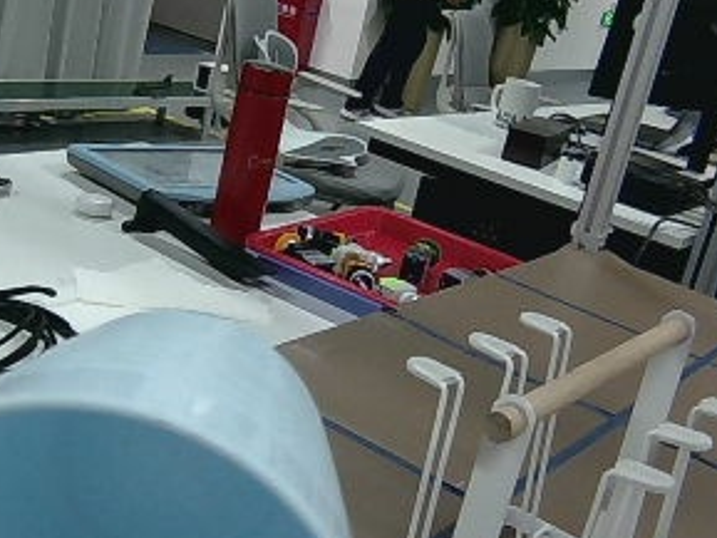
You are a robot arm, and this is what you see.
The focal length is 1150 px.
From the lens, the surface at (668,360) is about 2.2 ft away.
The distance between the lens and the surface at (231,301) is 4.0 ft.
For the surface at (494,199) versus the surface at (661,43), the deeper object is the surface at (494,199).
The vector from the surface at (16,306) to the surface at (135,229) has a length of 1.1 ft.
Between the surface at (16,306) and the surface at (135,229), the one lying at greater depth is the surface at (135,229).
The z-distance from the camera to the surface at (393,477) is 2.6 ft.
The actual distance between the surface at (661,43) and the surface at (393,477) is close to 2.5 ft.
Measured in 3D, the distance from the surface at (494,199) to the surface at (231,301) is 3.6 ft.
